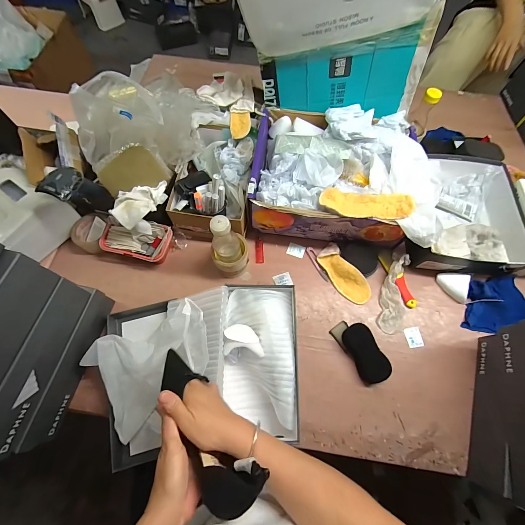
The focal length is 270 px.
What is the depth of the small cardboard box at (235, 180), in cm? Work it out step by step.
Opposite edges: (210, 143), (209, 240)
Physical size parallel to the image plane ≈ 25.9 cm
Size in pixels = √((210 - 209)² + (240 - 143)²) = 97 px
Distance from the camera = focal length · physical size / size in pixels = 270 · 25.9 / 97 = 72.1 cm
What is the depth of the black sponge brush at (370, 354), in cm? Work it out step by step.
Opposite edges: (352, 324), (381, 382)
Physical size parallel to the image plane ≈ 14.8 cm
Size in pixels = √((381 - 352)² + (382 - 324)²) = 65 px
Distance from the camera = focal length · physical size / size in pixels = 270 · 14.8 / 65 = 61.5 cm
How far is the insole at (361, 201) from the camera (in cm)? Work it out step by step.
Opposite edges: (319, 200), (414, 209)
Physical size parallel to the image plane ≈ 21.5 cm
Size in pixels = √((414 - 319)² + (209 - 200)²) = 95 px
Distance from the camera = focal length · physical size / size in pixels = 270 · 21.5 / 95 = 61.1 cm
